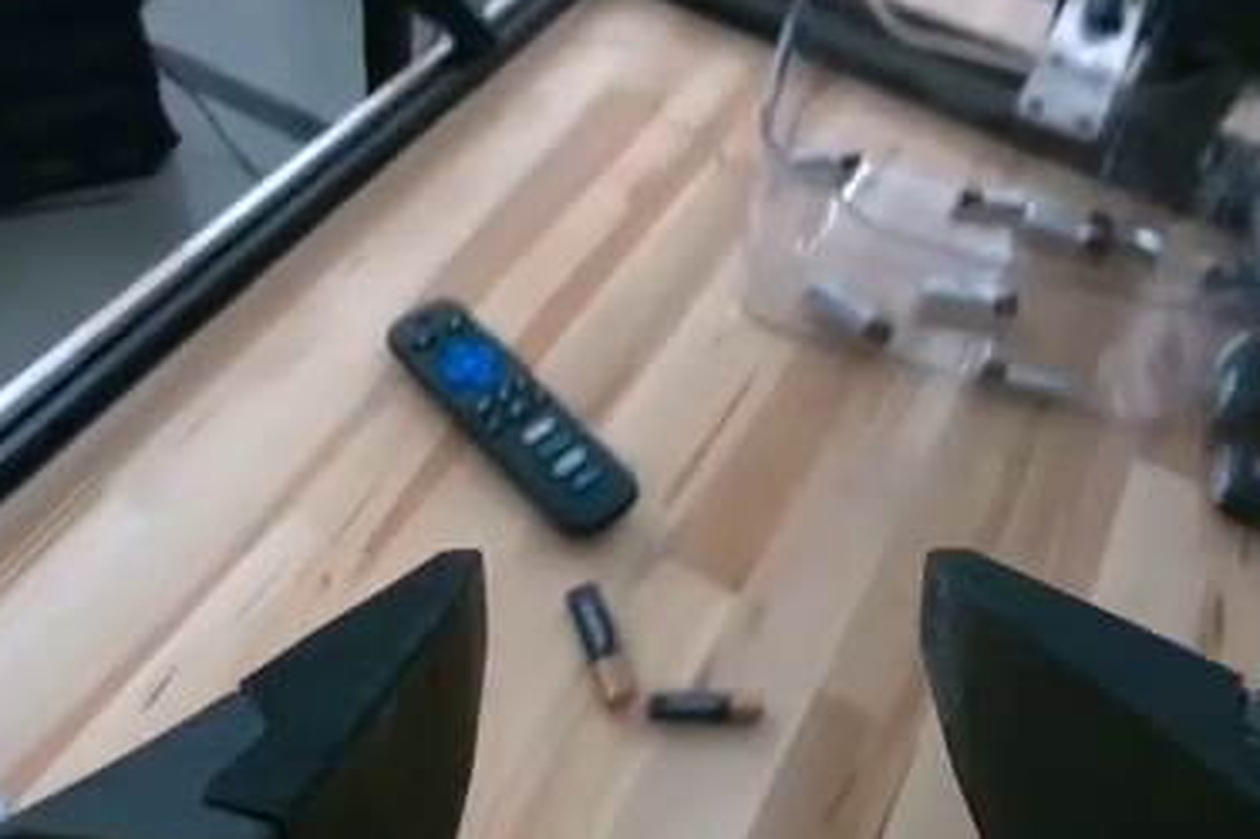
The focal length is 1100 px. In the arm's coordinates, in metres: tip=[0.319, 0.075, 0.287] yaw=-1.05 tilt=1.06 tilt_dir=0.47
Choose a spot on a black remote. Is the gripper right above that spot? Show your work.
Black remote: pixel (520, 422)
Going straight down, the gripper lands: below the picture
Error right in the picture ≈ -0.029 m
Error up in the picture ≈ 0.248 m
Picture right, in the arm's axes = (cos(yaw), sin(yaw)) = (cos(-1.05), sin(-1.05)) = (0.498, -0.867)
Picture up, in the arm's axes = (-sin(yaw), cos(yaw)) = (0.867, 0.498)
Move = error right × picture right + error up × picture up = -0.029 × (0.498, -0.867) + 0.248 × (0.867, 0.498) = (0.201, 0.149) m
Goal = tip + move = (0.319, 0.075) + (0.201, 0.149) = (0.520, 0.224) m
Length of the move = √(0.201² + 0.149²) = 0.250 m
Lined up (within 0.02 m)? 0.250 ≥ 0.02, so no
